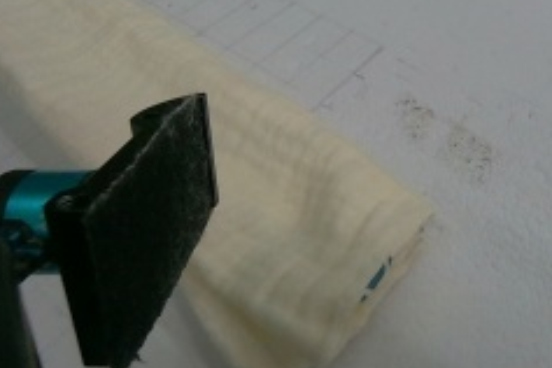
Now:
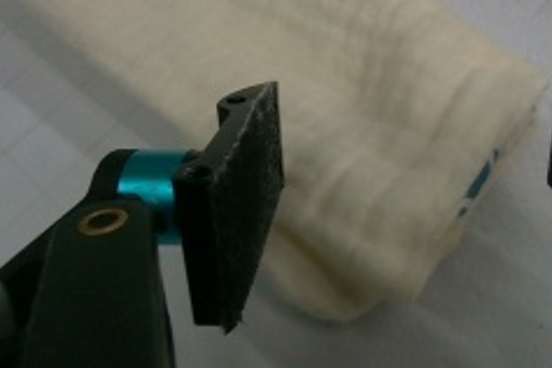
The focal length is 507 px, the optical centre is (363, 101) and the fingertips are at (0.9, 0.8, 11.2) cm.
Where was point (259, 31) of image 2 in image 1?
[230, 167]
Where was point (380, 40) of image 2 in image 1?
[317, 178]
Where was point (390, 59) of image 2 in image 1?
[323, 192]
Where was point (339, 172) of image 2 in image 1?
[282, 272]
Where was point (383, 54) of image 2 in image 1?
[318, 188]
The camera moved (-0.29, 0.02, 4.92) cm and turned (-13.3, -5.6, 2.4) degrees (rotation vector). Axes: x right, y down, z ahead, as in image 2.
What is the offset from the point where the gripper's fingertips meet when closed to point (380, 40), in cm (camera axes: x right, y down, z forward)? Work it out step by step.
Match in image 1: (317, 178)
Lens distortion: small
Corrected for the turn = (317, 178) rotated by (13.3, 5.6, -2.4) degrees = (368, 60)
Disparity in y = 60 - 40 = 20 px
Pixels from centre = 60 - 101 = -41 px
Depth = (focal length × move down - pixels from centre × move ahead) / disparity = (507 × 0.02 - (-41) × 4.92) / 20 = (10.14 - (-201.72)) / 20 = 211.86 / 20 = 10.6 cm
Right of the camera = (x - centre x) × depth / focal length = (380 - 363) × 10.6 / 507 = 0.4 cm
Down from the camera = (y - centre y) × depth / focal length = (40 - 101) × 10.6 / 507 = -1.3 cm
Offset = (right, down, depth) - fingertips = (0.4, -1.3, 10.6) - (0.9, 0.8, 11.2) = (-0.5, -2.1, -0.6) cm
Would closing now pinch that exact spot? no
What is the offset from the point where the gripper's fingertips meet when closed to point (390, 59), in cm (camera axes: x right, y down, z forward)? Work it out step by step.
Match in image 1: (323, 192)
Lens distortion: small, but the shift is too small to rely on once the turn is undone
Depth by eye ≈ 11.7 cm
Right of the camera = (x - centre x) × depth / focal length = (390 - 363) × 11.7 / 507 = 0.6 cm
Down from the camera = (y - centre y) × depth / focal length = (59 - 101) × 11.7 / 507 = -1.0 cm
Offset = (right, down, depth) - fingertips = (0.6, -1.0, 11.7) - (0.9, 0.8, 11.2) = (-0.3, -1.8, 0.5) cm
Would closing now pinch that exact spot? maybe
